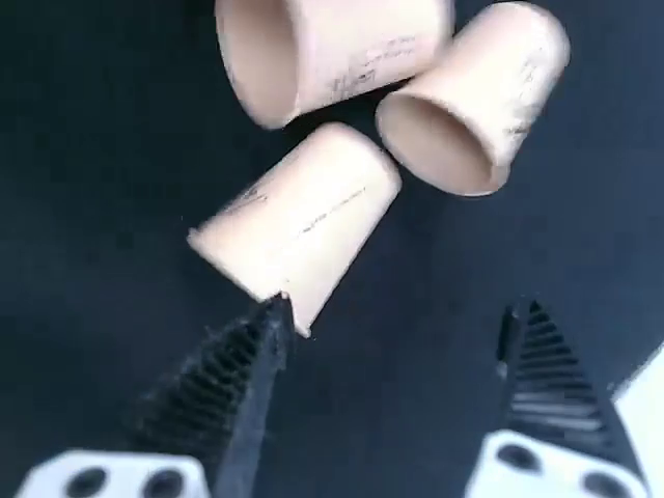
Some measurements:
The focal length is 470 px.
Depth reading at point 111,388 in cm?
roughly 25.5cm
Depth reading at point 588,192 in cm?
roughly 41.0cm
Depth reading at point 49,57 in cm?
roughly 19.8cm
